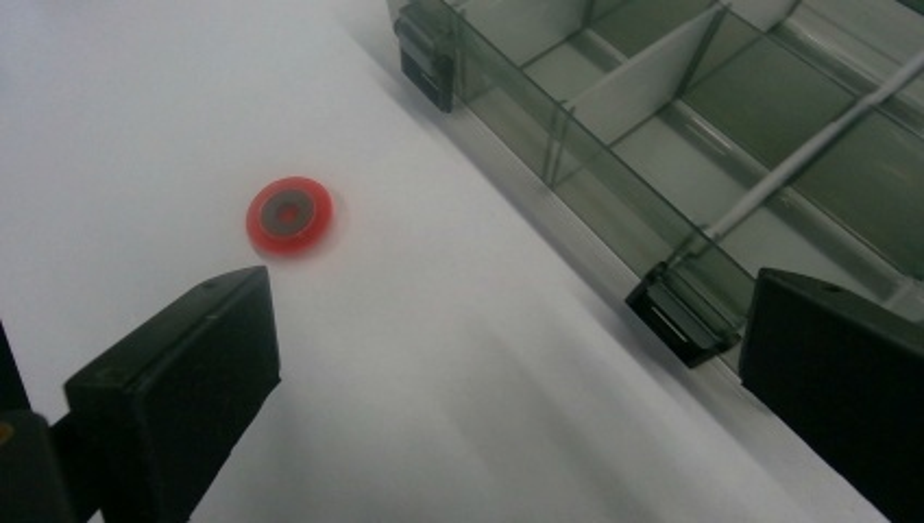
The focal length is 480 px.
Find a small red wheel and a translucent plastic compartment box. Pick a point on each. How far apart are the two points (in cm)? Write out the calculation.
Small red wheel: at (290, 212), depth ≈ 15.8 cm
Translucent plastic compartment box: at (713, 120), depth ≈ 16.7 cm
Difference across the image ≈ 15.0 cm
Depth difference = 16.7 - 15.8 = 0.9 cm
Straight-line distance = √(difference across the image² + depth difference²) = √(15.0² + 0.9²) = 15.0 cm
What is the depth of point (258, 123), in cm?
18.2
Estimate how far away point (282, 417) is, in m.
0.14
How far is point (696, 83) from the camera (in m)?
0.16
